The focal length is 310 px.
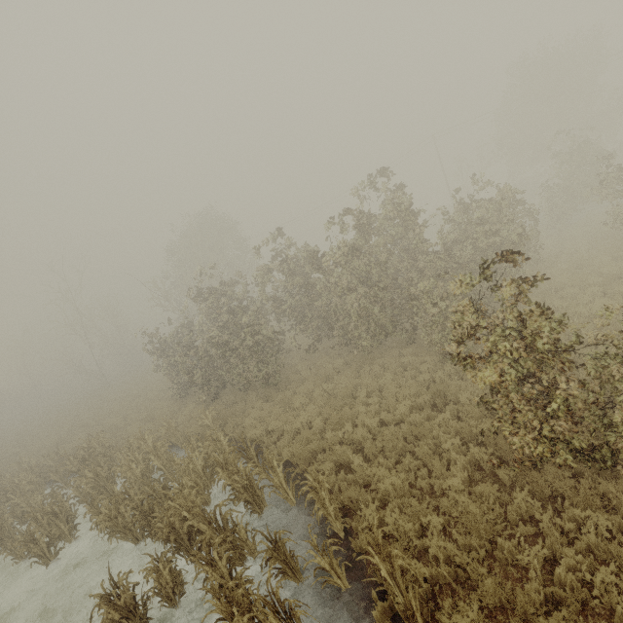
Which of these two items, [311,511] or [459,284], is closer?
[459,284]

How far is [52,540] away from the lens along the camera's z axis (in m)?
11.3

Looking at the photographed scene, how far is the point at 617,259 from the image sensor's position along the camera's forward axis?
14.1m

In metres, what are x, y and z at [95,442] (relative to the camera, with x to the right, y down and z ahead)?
(-10.24, 6.22, 14.80)

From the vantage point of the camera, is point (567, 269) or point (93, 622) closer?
point (93, 622)

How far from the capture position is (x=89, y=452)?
47.8 ft

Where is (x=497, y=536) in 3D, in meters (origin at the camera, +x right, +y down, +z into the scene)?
(3.20, 3.86, 5.34)

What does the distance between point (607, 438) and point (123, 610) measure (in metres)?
9.90

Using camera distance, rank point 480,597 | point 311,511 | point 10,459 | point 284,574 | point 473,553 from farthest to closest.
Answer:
point 10,459 > point 311,511 > point 284,574 > point 473,553 > point 480,597

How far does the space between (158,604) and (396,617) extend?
611cm

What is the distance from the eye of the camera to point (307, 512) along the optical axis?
8.02 metres

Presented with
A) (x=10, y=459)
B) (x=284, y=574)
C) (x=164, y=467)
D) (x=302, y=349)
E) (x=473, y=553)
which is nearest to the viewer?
(x=473, y=553)

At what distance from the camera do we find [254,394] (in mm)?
15328

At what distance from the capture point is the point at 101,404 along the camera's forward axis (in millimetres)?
27125

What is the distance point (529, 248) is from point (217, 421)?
57.8 feet

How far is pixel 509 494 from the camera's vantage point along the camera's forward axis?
6.32 metres

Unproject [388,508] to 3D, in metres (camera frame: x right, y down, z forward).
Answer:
(1.69, 4.31, 6.80)

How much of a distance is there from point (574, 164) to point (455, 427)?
75.5ft

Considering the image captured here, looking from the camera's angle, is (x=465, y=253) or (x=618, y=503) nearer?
(x=618, y=503)

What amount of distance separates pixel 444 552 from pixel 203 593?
5.71 metres

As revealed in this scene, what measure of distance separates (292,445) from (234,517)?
2.54m

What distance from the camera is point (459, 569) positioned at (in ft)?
16.9
